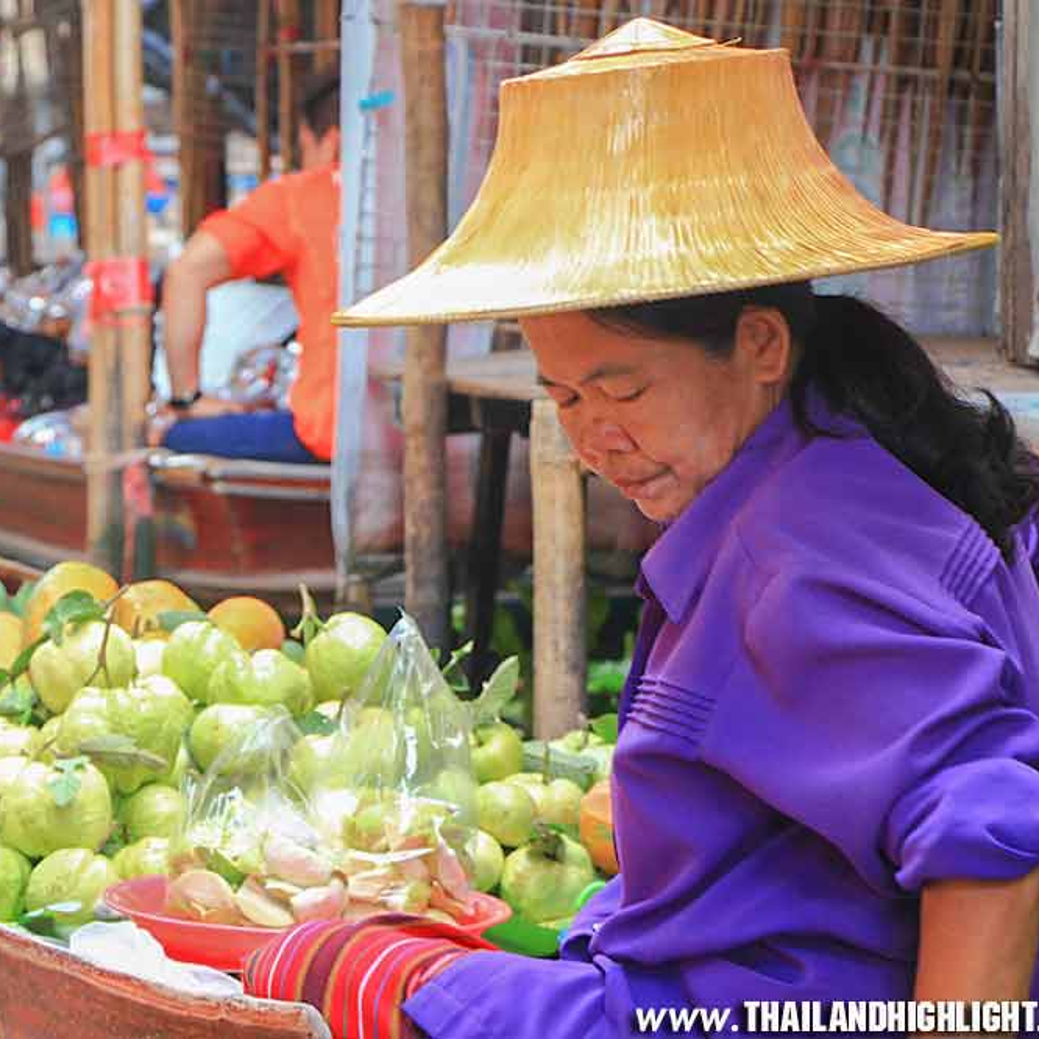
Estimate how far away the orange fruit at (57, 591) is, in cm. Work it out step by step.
Edges: (24, 625), (114, 578)
Real size ~ 18.9 cm
Size in pixels = sqrt((114 - 24)**2 + (625 - 578)**2) = 102 px
Focal length ~ 2070 px
Distance = focal length * real size / size in pixels = 2070 * 18.9 / 102 = 383.6 cm
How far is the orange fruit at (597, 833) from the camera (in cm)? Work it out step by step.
Edges: (600, 780), (608, 875)
Real size ~ 12.9 cm
Size in pixels = sqrt((608 - 600)**2 + (875 - 780)**2) = 95 px
Distance = focal length * real size / size in pixels = 2070 * 12.9 / 95 = 281.1 cm
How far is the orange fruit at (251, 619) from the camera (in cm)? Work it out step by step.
Edges: (221, 600), (280, 648)
Real size ~ 13.0 cm
Size in pixels = sqrt((280 - 221)**2 + (648 - 600)**2) = 76 px
Distance = focal length * real size / size in pixels = 2070 * 13.0 / 76 = 354.1 cm
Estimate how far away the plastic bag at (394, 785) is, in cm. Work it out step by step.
Edges: (404, 615), (402, 910)
Real size ~ 36.3 cm
Size in pixels = sqrt((404 - 402)**2 + (910 - 615)**2) = 295 px
Distance = focal length * real size / size in pixels = 2070 * 36.3 / 295 = 254.7 cm
